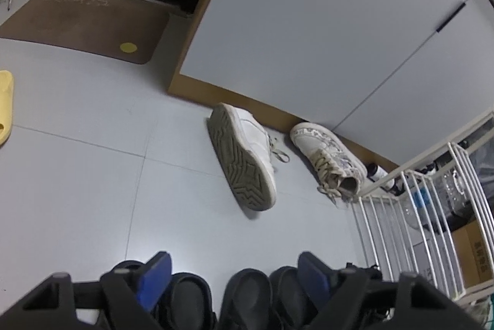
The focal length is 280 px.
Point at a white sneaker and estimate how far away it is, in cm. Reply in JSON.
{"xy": [242, 157], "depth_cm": 61.6}
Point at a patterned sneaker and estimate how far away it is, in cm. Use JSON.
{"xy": [328, 157], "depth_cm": 76.5}
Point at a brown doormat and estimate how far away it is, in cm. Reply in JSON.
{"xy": [83, 23], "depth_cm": 71.3}
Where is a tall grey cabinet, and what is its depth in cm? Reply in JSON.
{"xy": [313, 35], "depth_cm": 54.0}
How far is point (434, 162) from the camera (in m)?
0.908
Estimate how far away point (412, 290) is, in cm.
7.8
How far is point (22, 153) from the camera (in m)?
0.464
